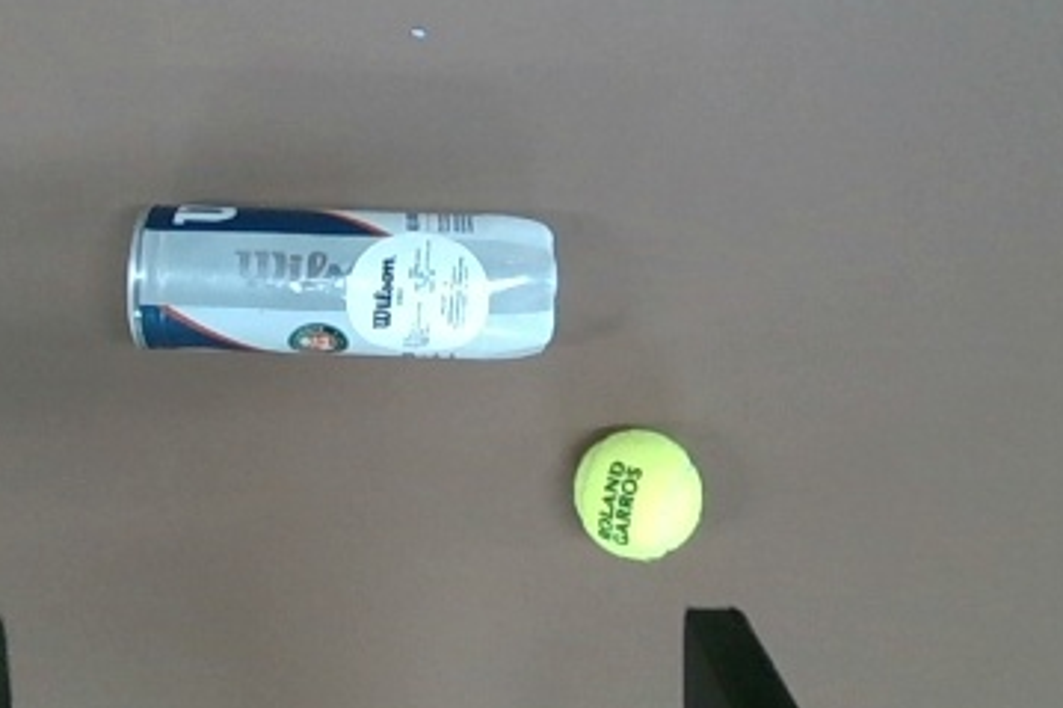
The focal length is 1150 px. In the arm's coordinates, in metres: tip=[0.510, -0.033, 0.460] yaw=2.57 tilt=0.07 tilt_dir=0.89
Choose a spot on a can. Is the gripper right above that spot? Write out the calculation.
Can: pixel (223, 279)
Going straight down, the gripper lands at: (402, 164)
Gap right in the image ≈ -0.087 m
Gap up in the image ≈ -0.045 m
Image right, in the arm's axes = (cos(yaw), sin(yaw)) = (cos(2.57), sin(2.57)) = (-0.841, 0.541)
Image up, in the arm's axes = (-sin(yaw), cos(yaw)) = (-0.541, -0.841)
Move = gap right × image right + gap up × image up = -0.087 × (-0.841, 0.541) + (-0.045) × (-0.541, -0.841) = (0.098, -0.009) m
New position = tip + move = (0.510, -0.033) + (0.098, -0.009) = (0.608, -0.042) m
Distance to move = √(0.098² + (-0.009)²) = 0.098 m
Lined up (within 0.02 m)? 0.098 ≥ 0.02, so no
